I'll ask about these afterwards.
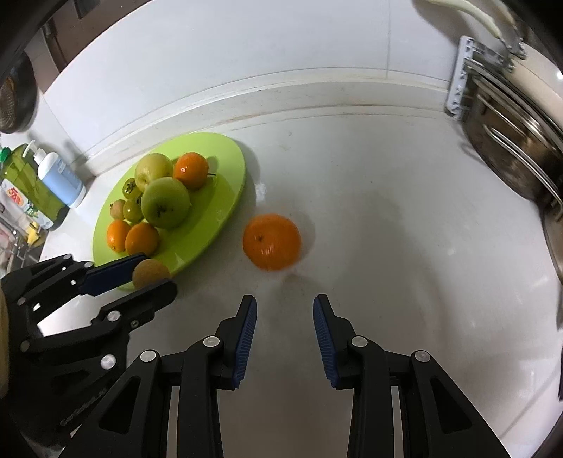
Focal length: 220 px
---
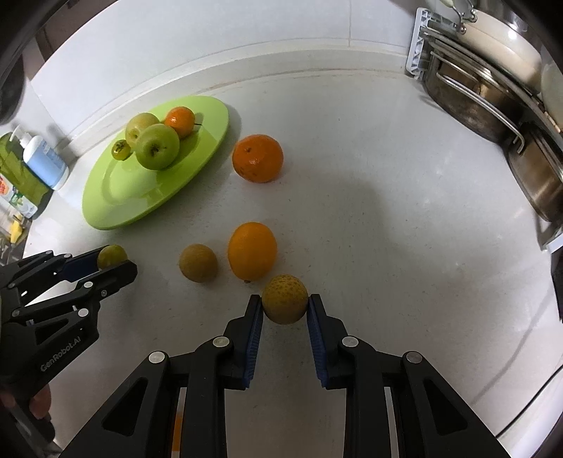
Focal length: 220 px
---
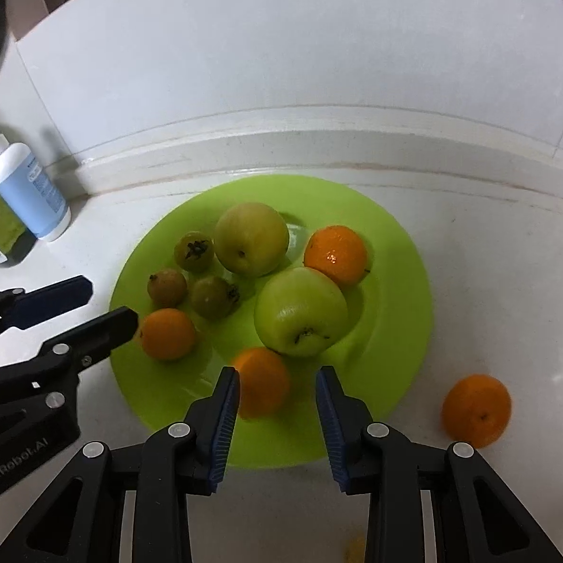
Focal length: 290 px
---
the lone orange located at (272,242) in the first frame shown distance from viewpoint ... 144 millimeters
